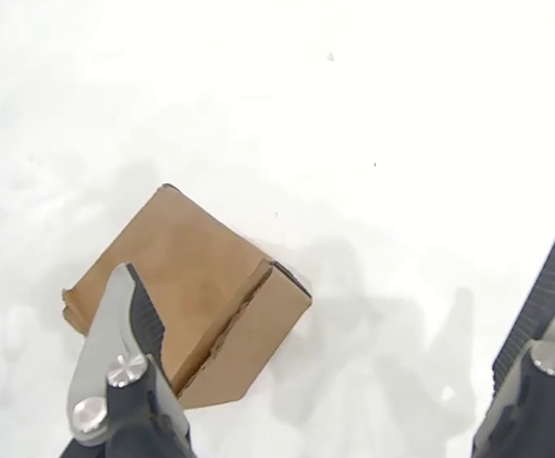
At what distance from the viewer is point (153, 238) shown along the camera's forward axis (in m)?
0.20

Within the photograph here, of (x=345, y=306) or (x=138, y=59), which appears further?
(x=138, y=59)

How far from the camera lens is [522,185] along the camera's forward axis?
235 millimetres

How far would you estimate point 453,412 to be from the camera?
0.672ft

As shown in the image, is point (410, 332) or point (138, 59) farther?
point (138, 59)

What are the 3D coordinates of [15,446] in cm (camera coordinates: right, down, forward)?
(-18.2, 15.1, 27.7)

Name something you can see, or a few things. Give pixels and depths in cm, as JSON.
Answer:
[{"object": "small brown carton", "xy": [173, 252], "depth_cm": 19.0}]

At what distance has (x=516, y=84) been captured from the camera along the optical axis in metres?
0.26

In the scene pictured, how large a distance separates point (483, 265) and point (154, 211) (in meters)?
0.19

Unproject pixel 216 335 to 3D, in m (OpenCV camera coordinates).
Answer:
(-0.025, 0.047, 0.179)

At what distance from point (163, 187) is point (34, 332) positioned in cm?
18.6

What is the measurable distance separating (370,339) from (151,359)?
0.17 m

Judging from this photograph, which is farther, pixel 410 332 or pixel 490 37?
pixel 490 37

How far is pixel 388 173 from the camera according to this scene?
0.27 meters

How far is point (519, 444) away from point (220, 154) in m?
0.28

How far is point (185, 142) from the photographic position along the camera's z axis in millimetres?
328

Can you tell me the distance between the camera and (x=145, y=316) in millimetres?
105

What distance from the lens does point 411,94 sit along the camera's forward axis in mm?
282
